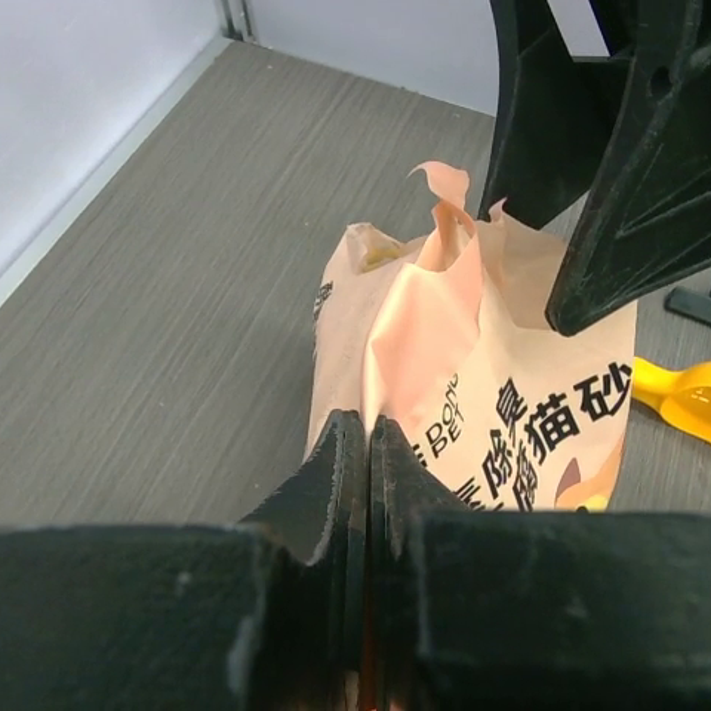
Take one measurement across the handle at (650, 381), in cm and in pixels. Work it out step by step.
Physical size ~ 2.8 cm
Endpoints: (641, 402), (657, 366)
Apparent size = sqrt((657 - 641)**2 + (402 - 366)**2) = 39 px
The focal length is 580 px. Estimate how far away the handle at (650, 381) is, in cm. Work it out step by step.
Distance = focal length * physical size / apparent size = 580 * 2.8 / 39 = 41.6 cm
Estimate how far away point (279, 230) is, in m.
0.512
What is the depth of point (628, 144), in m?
0.171
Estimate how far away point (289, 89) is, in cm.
59.7
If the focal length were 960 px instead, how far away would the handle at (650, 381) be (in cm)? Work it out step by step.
Distance = focal length * physical size / apparent size = 960 * 2.8 / 39 = 68.9 cm
